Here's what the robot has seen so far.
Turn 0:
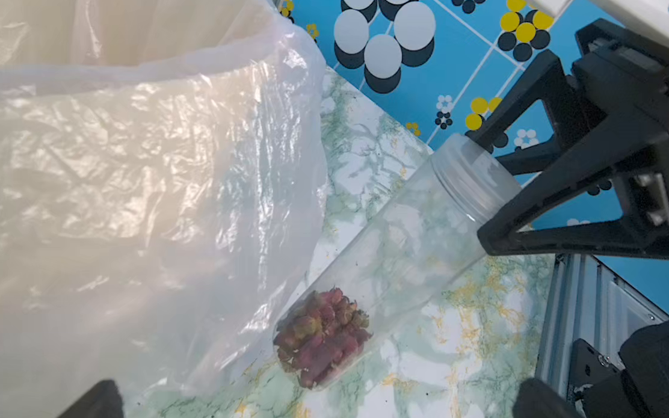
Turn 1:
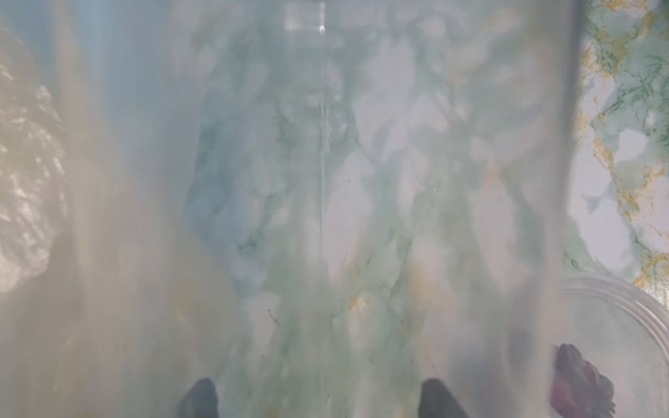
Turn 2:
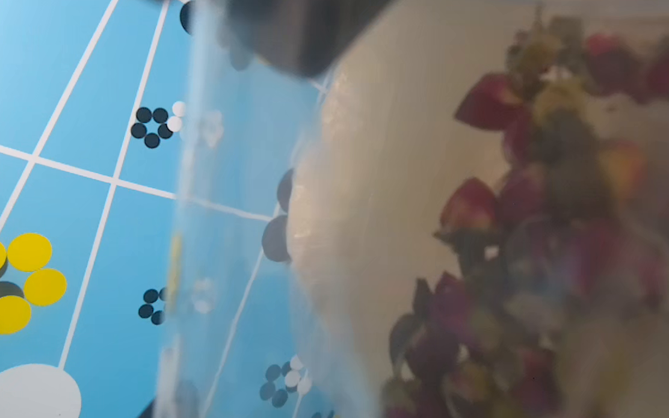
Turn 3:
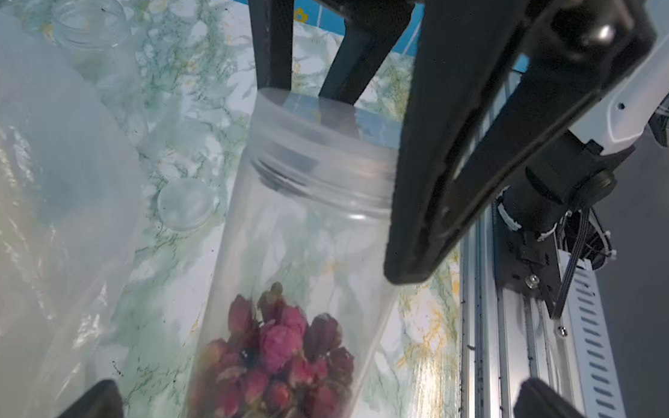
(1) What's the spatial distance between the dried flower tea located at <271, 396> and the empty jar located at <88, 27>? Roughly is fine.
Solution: Somewhere around 630 mm.
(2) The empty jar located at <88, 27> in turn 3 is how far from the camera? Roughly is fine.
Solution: Maybe 555 mm.
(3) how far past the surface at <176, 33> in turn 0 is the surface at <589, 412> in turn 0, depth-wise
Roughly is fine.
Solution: That's about 246 mm.
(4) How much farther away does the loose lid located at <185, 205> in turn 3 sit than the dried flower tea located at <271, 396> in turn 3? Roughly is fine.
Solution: Approximately 302 mm.
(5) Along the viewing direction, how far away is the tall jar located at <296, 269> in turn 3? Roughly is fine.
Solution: About 109 mm.
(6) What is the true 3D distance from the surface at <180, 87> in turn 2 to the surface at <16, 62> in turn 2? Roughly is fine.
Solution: Around 136 mm, point to point.
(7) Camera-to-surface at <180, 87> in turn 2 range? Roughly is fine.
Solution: Depth: 391 mm.
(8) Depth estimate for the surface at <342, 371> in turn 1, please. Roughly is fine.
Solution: 280 mm from the camera.
